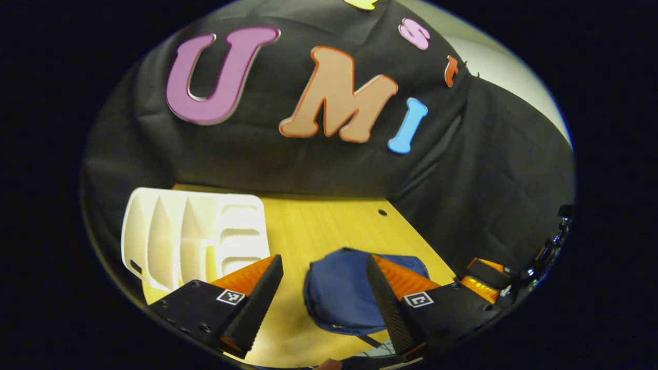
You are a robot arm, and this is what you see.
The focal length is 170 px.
What's the depth to the spot at pixel column 464, row 197?
A: 491 mm
B: 744 mm
Answer: B: 744 mm
How far does the camera sit from the spot at pixel column 314, row 177?
A: 590 mm
B: 417 mm
C: 835 mm
D: 295 mm
Answer: A: 590 mm
Given the spot at pixel column 295, row 142 and the spot at pixel column 377, row 227, return the one farther from the camera.
A: the spot at pixel column 377, row 227
B: the spot at pixel column 295, row 142
Answer: A: the spot at pixel column 377, row 227
